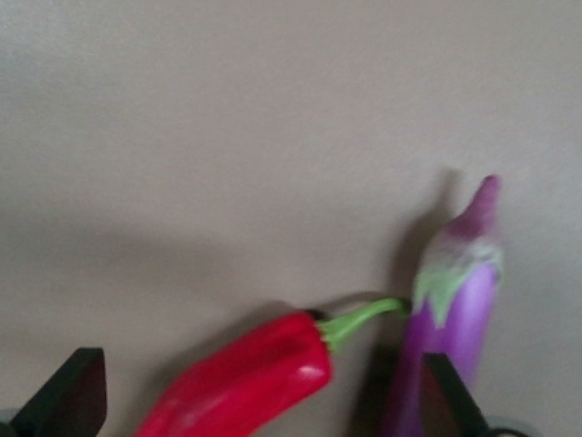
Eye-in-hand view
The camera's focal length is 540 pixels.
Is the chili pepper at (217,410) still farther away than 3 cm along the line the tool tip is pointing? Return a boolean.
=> true
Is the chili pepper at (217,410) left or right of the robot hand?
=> left
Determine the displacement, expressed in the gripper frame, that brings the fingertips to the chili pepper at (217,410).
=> left 2.3 cm, then down 3.9 cm, then forward 5.6 cm
